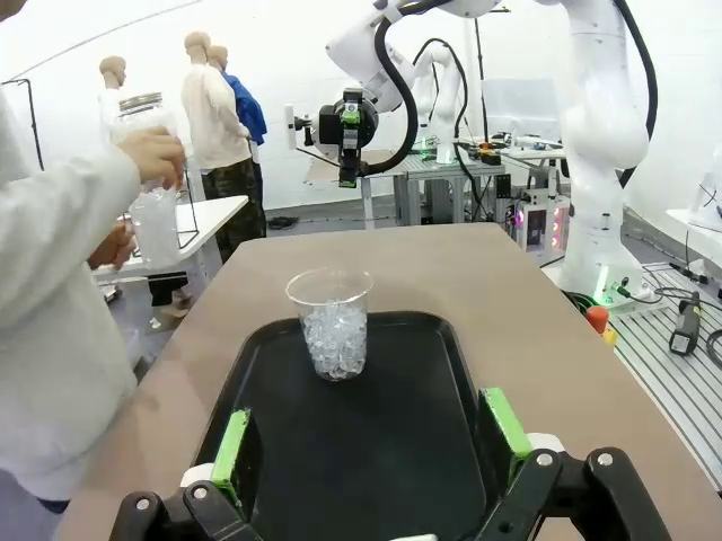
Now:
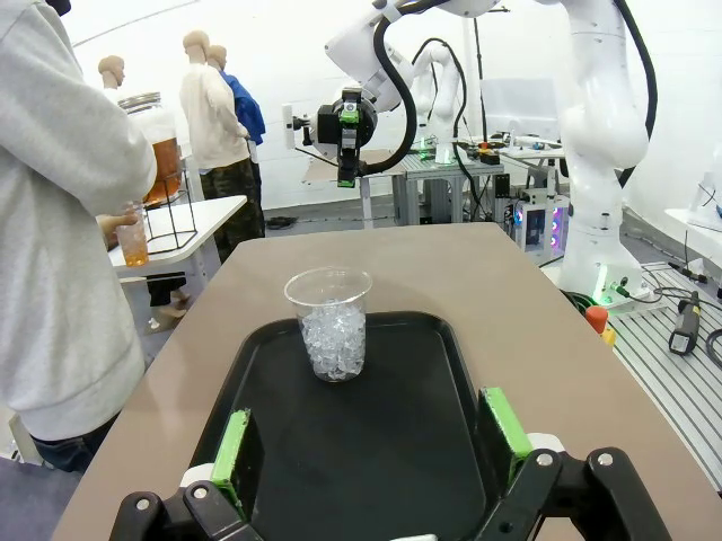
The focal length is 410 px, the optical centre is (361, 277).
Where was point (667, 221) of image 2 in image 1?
[668, 221]
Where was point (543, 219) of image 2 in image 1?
[544, 219]
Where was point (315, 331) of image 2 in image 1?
[316, 331]
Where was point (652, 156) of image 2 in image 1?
[653, 156]
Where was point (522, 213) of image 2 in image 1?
[524, 213]
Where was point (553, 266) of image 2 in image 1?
[554, 266]
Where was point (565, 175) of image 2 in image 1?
[566, 175]
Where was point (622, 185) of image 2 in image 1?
[622, 185]
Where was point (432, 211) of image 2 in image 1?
[433, 211]
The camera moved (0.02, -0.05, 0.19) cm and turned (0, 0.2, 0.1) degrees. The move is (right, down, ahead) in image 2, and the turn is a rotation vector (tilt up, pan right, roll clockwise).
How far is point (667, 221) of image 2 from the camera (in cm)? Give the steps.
In image 1: (668, 221)
Lens distortion: too large to triangulate
Depth by eye: about 247.2 cm
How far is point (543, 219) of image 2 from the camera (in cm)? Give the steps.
In image 1: (544, 219)
Lens distortion: too large to triangulate
Depth by eye: about 246.7 cm
